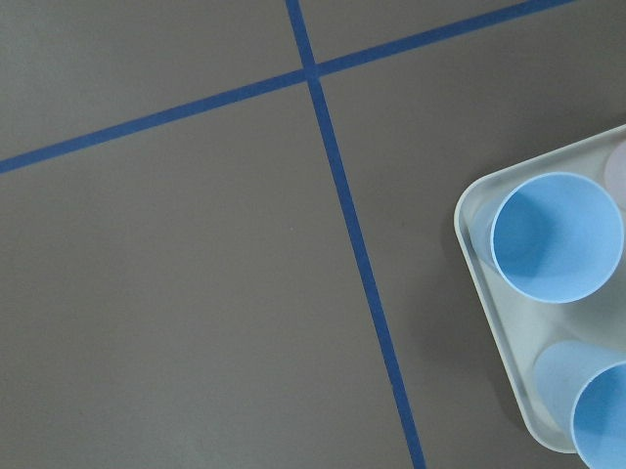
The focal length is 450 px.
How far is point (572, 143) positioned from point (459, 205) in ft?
0.325

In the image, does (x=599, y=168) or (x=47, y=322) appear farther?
(x=47, y=322)

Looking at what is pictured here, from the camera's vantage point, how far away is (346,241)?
14.04 inches

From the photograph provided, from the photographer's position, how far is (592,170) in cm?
34.1

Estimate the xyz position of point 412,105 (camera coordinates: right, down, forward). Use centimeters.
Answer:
(7.6, -10.1, 34.8)

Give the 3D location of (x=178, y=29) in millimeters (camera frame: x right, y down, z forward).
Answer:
(-106, -162, 355)

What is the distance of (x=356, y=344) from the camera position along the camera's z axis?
360 mm

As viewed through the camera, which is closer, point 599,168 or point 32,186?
point 599,168

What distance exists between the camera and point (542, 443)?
0.345 meters

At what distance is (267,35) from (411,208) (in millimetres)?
174

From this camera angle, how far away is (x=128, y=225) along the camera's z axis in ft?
1.201

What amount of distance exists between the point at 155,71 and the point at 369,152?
0.180m

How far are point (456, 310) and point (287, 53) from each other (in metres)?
0.239

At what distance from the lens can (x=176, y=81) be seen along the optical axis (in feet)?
1.174

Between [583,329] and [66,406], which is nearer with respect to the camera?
[583,329]

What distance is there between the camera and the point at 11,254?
0.373 meters

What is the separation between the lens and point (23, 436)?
1.251 feet

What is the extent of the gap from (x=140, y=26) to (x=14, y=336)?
0.274 m

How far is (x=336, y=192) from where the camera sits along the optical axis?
0.355 m

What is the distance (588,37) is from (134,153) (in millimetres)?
359

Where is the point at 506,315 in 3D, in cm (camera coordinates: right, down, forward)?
(14.8, 6.0, 35.0)
